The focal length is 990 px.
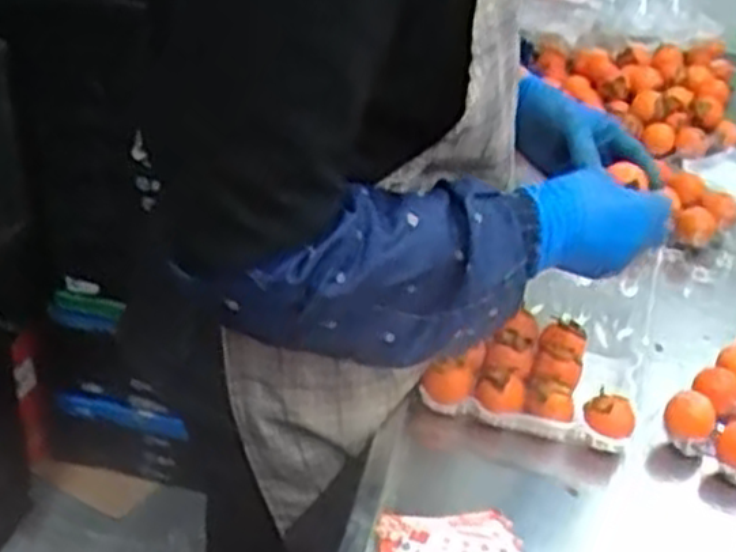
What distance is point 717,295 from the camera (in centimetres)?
104.7

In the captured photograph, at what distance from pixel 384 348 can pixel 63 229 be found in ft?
3.252

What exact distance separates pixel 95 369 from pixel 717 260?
3.482 ft

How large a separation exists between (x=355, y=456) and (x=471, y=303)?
0.184 m

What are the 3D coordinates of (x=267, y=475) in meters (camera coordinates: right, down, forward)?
(-0.082, 0.163, 0.820)

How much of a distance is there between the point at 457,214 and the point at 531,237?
6.4cm

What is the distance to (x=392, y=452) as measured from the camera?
80.4 centimetres

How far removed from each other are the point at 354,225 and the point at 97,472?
133.8cm

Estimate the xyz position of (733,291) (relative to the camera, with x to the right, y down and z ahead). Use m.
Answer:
(0.395, 0.017, 1.061)

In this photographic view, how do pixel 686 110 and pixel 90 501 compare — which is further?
pixel 90 501

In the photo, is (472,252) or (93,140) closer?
(472,252)

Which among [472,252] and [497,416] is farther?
[497,416]

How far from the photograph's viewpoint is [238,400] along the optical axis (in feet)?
2.565

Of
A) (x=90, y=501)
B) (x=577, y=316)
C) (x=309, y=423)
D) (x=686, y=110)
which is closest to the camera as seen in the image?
(x=309, y=423)

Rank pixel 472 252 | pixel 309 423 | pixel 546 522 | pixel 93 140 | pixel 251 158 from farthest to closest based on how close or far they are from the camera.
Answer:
pixel 93 140 > pixel 546 522 > pixel 309 423 > pixel 472 252 > pixel 251 158

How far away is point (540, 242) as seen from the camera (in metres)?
0.718

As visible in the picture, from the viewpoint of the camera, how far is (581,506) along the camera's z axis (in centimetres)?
86.1

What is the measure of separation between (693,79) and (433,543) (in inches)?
34.13

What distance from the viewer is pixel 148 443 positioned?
1790 millimetres

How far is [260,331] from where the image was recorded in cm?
64.7

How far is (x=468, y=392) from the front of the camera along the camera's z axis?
84.2 cm

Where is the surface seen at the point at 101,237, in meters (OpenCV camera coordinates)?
(-0.404, -0.059, 1.521)

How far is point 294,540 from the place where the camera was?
2.867 ft
